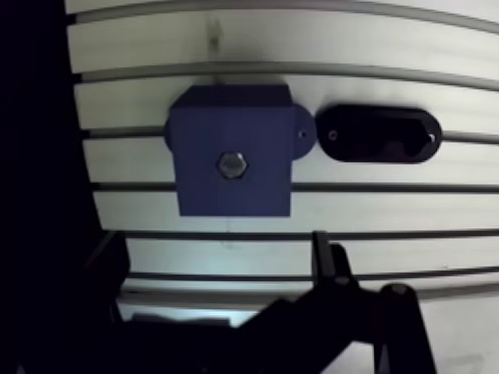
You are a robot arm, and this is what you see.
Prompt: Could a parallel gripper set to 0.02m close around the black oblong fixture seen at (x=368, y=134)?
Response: No.

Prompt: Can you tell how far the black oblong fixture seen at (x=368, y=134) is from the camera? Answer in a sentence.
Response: The depth of the black oblong fixture seen at (x=368, y=134) is 28.0cm.

